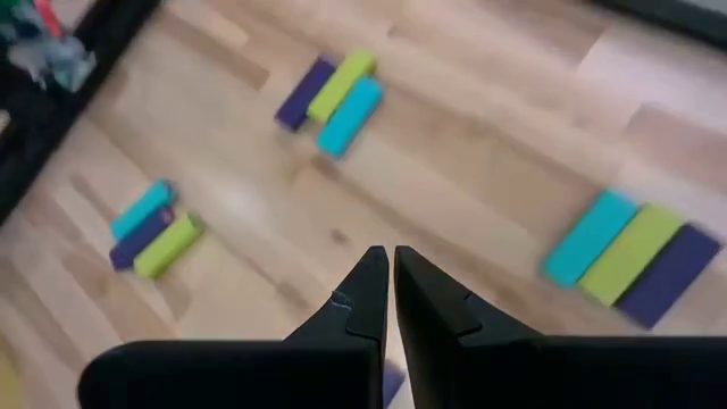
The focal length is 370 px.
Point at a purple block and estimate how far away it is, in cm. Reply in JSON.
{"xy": [679, 261], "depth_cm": 24.2}
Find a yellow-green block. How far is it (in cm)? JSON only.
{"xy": [607, 280], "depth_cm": 25.1}
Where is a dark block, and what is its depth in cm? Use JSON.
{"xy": [122, 255], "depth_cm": 37.2}
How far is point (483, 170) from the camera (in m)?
0.303
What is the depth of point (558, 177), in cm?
28.6
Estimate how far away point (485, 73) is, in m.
0.319
